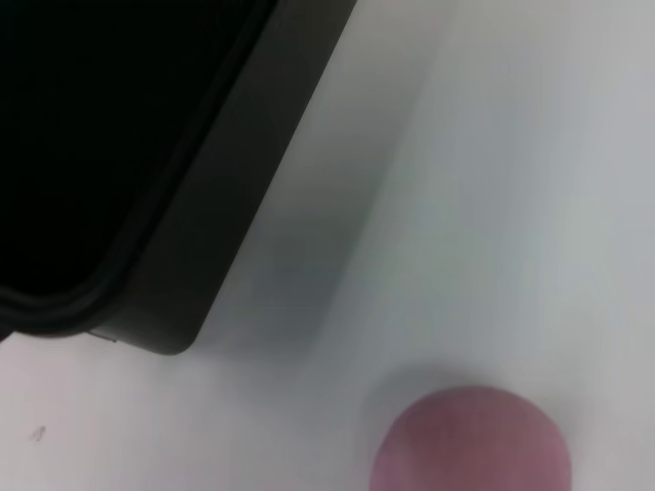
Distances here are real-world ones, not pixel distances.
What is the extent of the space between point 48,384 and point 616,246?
0.205 meters

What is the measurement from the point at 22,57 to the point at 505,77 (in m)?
0.180

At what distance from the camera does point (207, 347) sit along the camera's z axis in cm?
21.8

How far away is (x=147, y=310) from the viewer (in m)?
0.154

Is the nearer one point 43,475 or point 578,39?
point 43,475

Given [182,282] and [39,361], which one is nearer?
[182,282]

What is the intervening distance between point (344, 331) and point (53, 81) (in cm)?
13.9

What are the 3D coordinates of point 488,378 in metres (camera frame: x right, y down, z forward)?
(0.062, 0.049, 0.222)

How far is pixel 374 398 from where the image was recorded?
0.218 meters

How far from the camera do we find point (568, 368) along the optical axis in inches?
8.84

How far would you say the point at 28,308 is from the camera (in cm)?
12.2

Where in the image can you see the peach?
[470,446]

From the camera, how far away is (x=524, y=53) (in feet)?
0.807

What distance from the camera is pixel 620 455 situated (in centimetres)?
22.0

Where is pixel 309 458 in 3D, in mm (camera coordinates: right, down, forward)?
(0, 73, 213)

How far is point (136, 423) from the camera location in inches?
8.36

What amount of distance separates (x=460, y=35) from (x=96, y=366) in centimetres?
18.0

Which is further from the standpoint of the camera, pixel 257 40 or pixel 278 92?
pixel 278 92
